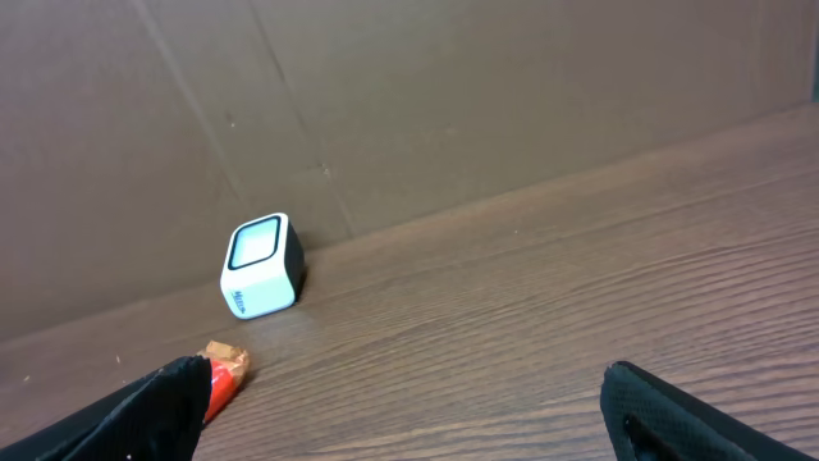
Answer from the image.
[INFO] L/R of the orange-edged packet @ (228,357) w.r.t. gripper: Left
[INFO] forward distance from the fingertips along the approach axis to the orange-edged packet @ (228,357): 10.5 inches
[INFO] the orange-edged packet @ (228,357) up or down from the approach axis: Down
